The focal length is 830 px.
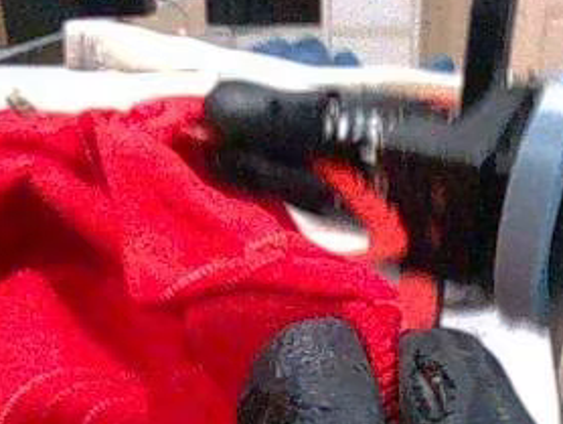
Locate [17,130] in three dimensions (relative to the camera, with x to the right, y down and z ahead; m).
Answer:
(-0.072, -0.022, 0.230)

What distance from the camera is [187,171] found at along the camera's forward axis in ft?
0.609

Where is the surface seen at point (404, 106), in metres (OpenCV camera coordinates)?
(0.032, -0.027, 0.215)

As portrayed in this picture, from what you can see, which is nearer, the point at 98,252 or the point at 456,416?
the point at 456,416

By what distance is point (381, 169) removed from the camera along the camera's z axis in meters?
0.209

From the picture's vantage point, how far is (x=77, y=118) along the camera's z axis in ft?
0.748

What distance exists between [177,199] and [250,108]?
2.88 inches

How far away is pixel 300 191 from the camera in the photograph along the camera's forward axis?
22.8cm

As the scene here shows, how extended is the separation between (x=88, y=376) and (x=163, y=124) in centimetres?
10.0

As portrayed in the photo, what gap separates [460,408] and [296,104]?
0.168 m

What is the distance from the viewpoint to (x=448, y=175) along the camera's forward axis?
0.201 m

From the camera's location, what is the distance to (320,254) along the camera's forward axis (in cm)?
12.3

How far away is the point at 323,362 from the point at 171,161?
11.9 cm

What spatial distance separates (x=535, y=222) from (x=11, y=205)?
0.131 meters

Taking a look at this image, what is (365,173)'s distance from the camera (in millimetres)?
214

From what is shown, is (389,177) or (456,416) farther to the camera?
(389,177)

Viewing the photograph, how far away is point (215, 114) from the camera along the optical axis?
245 mm

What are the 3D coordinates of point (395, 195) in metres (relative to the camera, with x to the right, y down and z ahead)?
(0.029, -0.004, 0.207)

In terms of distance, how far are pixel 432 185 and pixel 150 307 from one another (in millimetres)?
89

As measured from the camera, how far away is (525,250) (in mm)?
196
